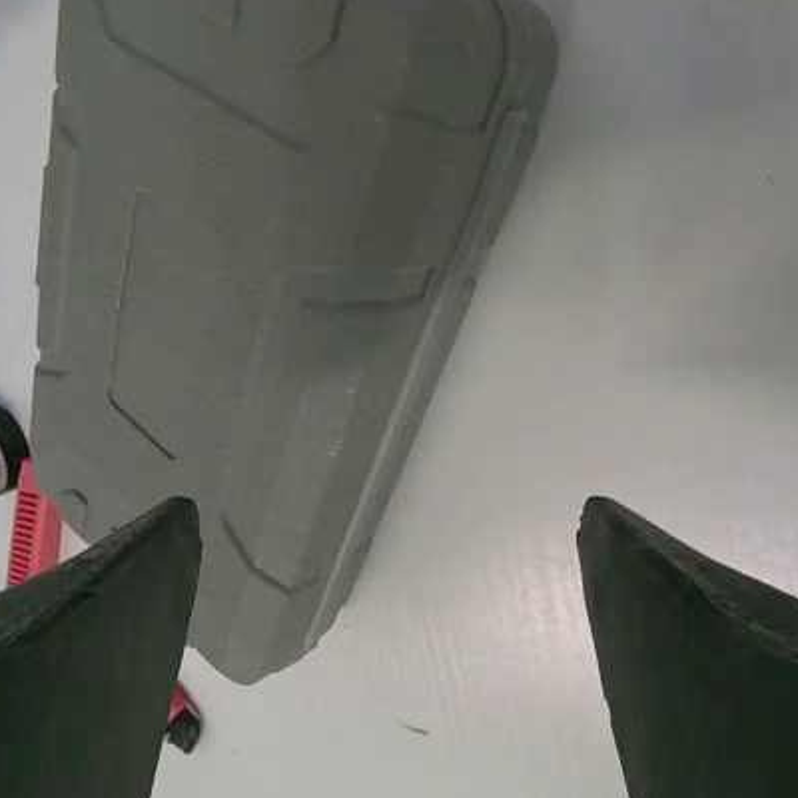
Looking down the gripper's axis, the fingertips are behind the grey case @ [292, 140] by 64 mm.
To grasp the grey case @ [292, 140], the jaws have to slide left.
